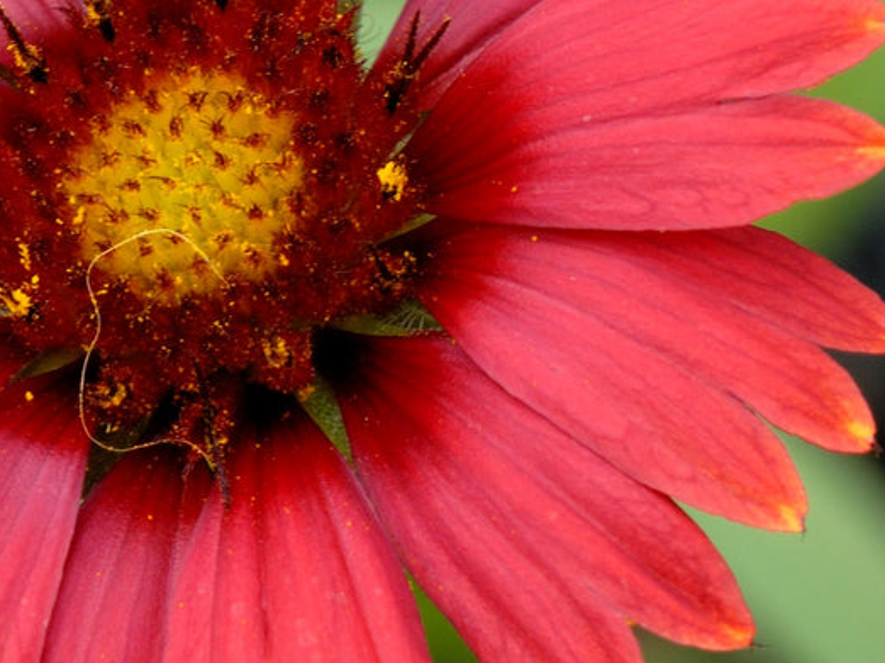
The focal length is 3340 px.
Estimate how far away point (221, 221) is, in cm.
16.4
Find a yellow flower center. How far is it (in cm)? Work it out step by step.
Pixel: (183, 189)
Opposite edges: (83, 253), (292, 117)
Size in pixels = √((292 - 83)² + (253 - 117)²) = 249 px
True size ≈ 1.2 cm
Distance from the camera = focal length × true size / size in pixels = 3340 × 1.2 / 249 = 16.1 cm
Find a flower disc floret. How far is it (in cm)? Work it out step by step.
Pixel: (192, 200)
Opposite edges: (60, 363), (348, 0)
Size in pixels = √((348 - 60)² + (363 - 0)²) = 463 px
True size ≈ 2.3 cm
Distance from the camera = focal length × true size / size in pixels = 3340 × 2.3 / 463 = 16.6 cm
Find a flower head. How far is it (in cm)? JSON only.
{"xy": [189, 217], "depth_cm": 16.4}
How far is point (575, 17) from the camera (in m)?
0.15
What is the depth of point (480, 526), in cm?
14.4
